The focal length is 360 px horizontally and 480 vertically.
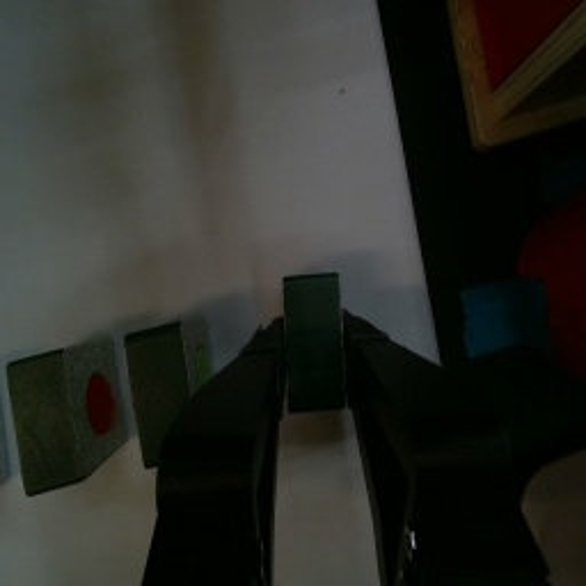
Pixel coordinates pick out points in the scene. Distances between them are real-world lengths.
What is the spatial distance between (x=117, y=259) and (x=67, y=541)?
98 mm

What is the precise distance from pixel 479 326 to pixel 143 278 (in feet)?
0.513

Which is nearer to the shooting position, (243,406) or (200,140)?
(243,406)

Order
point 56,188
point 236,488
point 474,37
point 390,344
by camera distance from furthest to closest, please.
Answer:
point 56,188 → point 474,37 → point 390,344 → point 236,488

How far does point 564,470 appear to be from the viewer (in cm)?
16.3

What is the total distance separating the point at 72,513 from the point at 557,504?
8.82 inches

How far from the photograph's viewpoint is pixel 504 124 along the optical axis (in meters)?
0.142

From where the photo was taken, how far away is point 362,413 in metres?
0.119

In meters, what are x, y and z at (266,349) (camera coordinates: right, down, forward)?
(-0.009, 0.013, 0.115)

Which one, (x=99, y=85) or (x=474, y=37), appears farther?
(x=99, y=85)

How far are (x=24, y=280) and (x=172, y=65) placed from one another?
10.0 cm

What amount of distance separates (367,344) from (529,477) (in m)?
0.112

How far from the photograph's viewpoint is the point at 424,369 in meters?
0.095

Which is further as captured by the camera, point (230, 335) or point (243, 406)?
point (230, 335)

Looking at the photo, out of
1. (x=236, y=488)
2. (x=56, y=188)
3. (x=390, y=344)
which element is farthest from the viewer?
(x=56, y=188)

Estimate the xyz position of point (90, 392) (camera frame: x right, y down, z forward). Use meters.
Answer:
(-0.081, 0.029, 0.140)

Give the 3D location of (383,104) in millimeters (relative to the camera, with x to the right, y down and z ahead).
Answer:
(41, -66, 166)

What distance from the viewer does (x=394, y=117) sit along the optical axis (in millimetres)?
166

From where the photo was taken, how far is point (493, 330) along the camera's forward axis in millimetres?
167

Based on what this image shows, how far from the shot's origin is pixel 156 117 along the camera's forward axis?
163mm

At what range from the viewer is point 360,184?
0.165 metres

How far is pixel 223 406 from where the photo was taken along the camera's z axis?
3.34 inches

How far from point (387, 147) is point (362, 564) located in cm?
14.5
